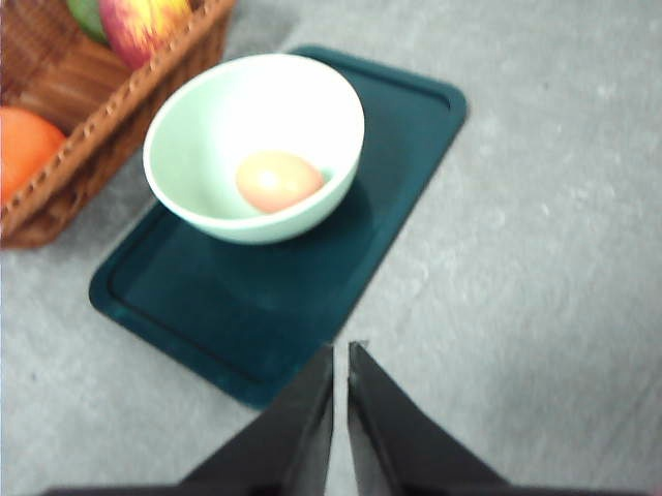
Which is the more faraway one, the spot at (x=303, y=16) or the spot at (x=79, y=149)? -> the spot at (x=303, y=16)
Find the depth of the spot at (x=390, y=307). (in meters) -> 0.282 meters
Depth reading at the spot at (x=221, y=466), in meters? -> 0.071 meters
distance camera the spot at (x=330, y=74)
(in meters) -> 0.298 meters
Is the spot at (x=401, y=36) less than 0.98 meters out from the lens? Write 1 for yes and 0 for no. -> 1
